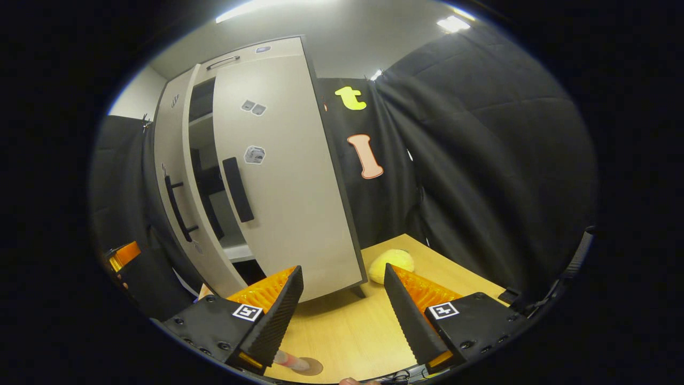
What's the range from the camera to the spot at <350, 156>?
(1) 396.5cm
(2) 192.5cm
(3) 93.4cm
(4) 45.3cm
3
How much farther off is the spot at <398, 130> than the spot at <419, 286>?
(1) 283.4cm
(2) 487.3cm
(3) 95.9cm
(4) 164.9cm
3
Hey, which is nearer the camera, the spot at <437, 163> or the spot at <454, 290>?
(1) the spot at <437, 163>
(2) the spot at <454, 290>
2
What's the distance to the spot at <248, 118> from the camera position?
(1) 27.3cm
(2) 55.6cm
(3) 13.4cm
1
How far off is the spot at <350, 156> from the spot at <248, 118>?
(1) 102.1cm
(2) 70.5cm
2
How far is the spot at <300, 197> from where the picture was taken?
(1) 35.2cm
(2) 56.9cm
1
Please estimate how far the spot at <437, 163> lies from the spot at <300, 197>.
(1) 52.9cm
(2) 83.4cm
2
